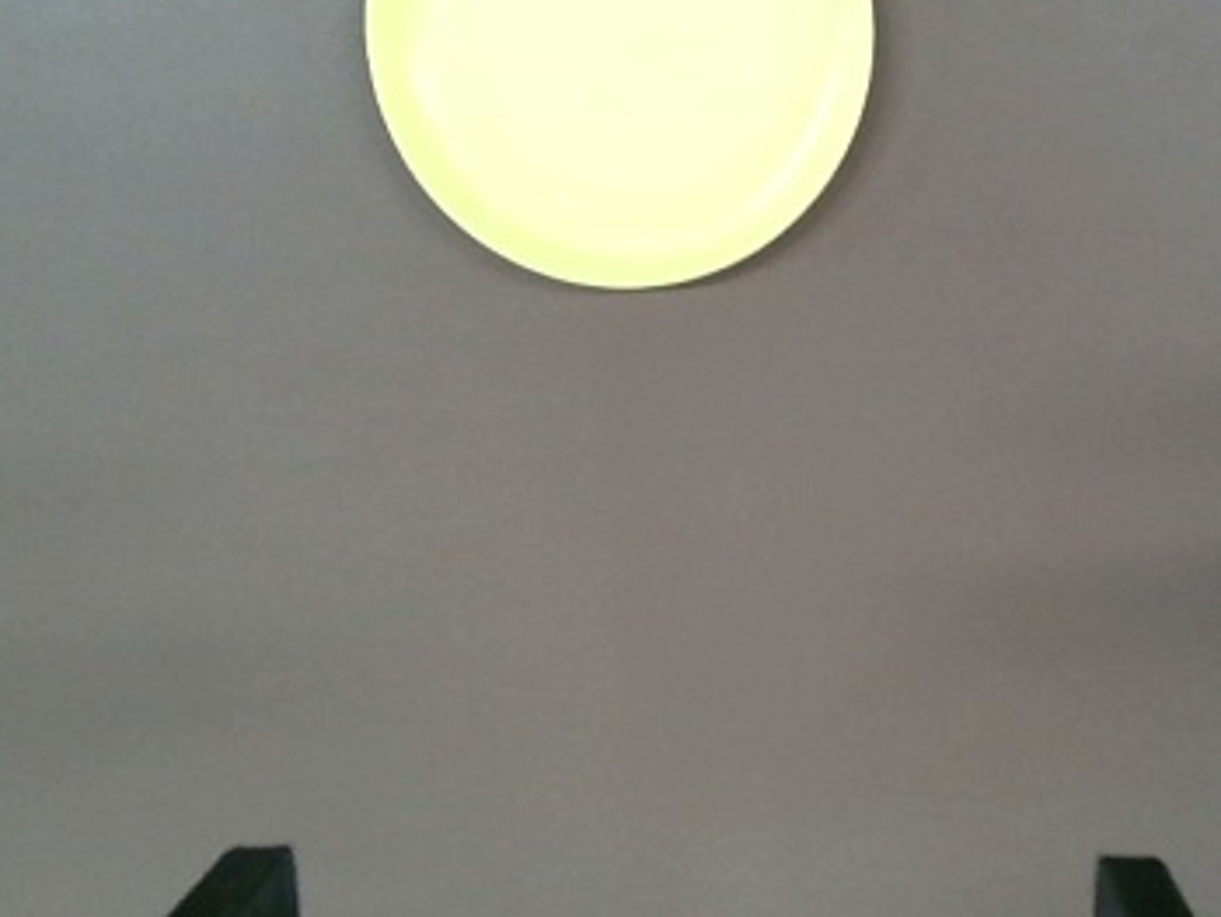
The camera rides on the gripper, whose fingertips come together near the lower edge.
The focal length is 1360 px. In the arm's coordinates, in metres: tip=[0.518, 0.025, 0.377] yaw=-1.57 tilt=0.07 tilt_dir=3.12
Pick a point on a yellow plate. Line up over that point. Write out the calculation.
Yellow plate: at (622, 29)
Going straight down, the gripper lands at: (765, 369)
Offset right in the image ≈ -0.052 m
Offset up in the image ≈ 0.130 m
Image right, in the arm's axes = (cos(yaw), sin(yaw)) = (cos(-1.57), sin(-1.57)) = (0.001, -1.000)
Image up, in the arm's axes = (-sin(yaw), cos(yaw)) = (1.000, 0.001)
Move = offset right × image right + offset up × image up = -0.052 × (0.001, -1.000) + 0.130 × (1.000, 0.001) = (0.130, 0.052) m
Target = tip + move = (0.518, 0.025) + (0.130, 0.052) = (0.648, 0.077) m
Length of the move = √(0.130² + 0.052²) = 0.140 m
Already lined up (within 0.02 m)? 0.140 ≥ 0.02, so no
